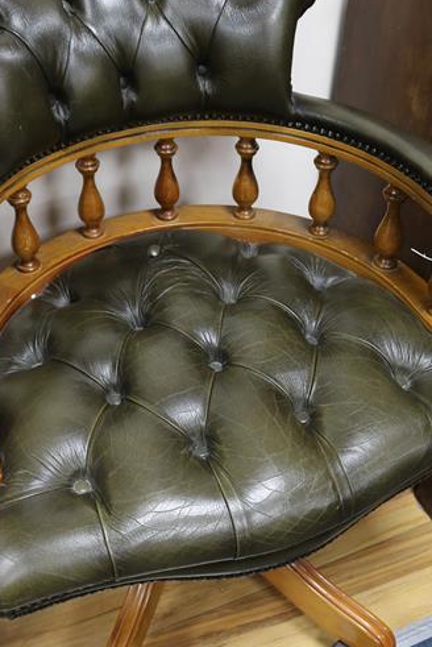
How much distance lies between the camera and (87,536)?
3.00 feet

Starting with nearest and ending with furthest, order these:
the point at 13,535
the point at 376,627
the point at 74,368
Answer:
the point at 13,535
the point at 74,368
the point at 376,627

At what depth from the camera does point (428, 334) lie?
1.14 metres

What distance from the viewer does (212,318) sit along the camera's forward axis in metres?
1.13

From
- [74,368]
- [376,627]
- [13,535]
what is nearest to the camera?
[13,535]

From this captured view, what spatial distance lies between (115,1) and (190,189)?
0.54 meters

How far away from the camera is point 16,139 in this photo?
1044 mm

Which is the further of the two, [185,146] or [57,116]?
[185,146]

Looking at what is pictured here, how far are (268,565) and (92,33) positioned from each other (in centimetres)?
70

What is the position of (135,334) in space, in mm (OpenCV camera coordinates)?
(-107, 14, 1119)

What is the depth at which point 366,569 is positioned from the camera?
4.90ft

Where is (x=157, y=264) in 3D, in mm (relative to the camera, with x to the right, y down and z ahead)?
(-83, -84, 1203)

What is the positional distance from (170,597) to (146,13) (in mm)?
932

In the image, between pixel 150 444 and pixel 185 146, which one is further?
pixel 185 146

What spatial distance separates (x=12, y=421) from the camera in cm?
101

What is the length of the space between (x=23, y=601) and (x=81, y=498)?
0.12 meters

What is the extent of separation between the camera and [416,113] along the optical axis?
134 cm

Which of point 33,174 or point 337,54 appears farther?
point 337,54

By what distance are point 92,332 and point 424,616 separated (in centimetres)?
77

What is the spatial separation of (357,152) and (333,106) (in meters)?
0.08

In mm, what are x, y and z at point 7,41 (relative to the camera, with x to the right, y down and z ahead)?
(-252, -340, 1012)

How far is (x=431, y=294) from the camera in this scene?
46.1 inches

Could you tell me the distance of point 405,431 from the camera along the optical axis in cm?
103
